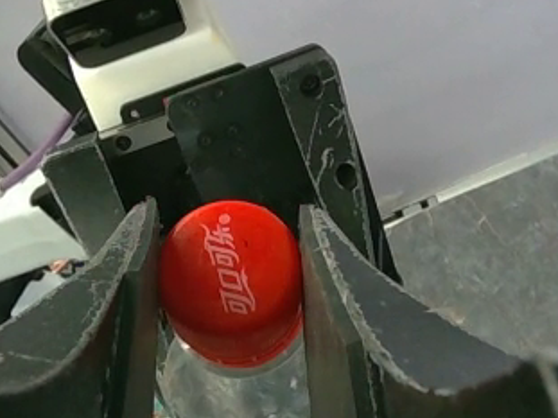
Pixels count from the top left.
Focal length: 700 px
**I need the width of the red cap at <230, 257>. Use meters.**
0.020 m

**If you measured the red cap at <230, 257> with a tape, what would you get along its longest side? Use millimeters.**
30 mm

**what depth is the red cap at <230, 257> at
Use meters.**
0.129 m

